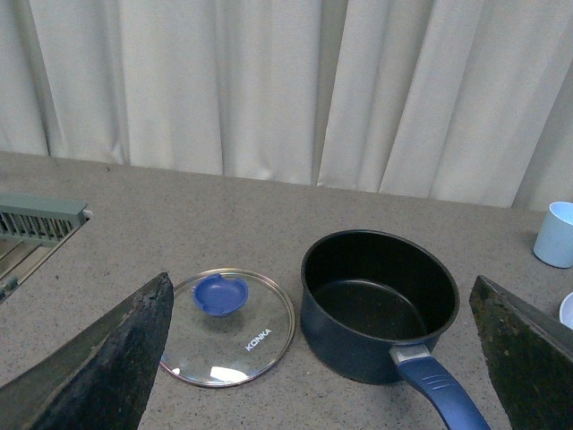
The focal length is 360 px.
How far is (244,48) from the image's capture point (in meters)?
0.608

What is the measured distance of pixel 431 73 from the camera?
0.569m

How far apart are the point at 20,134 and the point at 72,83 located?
0.190 m

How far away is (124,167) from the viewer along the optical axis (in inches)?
29.60

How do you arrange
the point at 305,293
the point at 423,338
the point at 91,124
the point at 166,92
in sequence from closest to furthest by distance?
the point at 423,338 < the point at 305,293 < the point at 166,92 < the point at 91,124

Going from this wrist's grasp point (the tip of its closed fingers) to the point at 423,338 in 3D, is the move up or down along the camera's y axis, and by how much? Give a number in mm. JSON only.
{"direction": "down", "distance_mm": 88}

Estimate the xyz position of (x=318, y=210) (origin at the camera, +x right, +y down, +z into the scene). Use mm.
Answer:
(58, -18, 652)

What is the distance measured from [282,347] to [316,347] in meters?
0.041

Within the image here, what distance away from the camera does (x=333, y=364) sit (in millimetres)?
378

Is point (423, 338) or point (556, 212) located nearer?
point (423, 338)

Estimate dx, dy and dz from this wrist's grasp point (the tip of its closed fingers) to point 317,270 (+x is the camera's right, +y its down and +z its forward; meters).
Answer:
(0.029, 0.044, 0.349)

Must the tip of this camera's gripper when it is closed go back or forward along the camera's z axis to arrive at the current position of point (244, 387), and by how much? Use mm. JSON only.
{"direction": "forward", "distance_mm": 265}

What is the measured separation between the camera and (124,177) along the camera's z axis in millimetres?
712

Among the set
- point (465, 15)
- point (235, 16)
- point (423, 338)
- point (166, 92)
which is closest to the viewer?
point (423, 338)

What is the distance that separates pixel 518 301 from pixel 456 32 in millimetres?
581

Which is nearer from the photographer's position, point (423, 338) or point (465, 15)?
point (423, 338)

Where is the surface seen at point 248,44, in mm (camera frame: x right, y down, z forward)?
(-64, -298, 602)

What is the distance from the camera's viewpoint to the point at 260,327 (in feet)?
1.400

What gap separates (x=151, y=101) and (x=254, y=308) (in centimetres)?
45.8

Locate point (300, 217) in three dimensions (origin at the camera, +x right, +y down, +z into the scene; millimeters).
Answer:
(25, -6, 632)

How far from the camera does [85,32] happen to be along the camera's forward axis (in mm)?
626

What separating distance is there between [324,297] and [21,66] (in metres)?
0.718

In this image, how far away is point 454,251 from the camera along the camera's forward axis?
58.1cm

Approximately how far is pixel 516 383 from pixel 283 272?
43.5 cm

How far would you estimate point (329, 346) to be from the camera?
0.366 meters

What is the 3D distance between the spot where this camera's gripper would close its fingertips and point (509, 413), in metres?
0.055

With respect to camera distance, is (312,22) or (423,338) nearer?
(423,338)
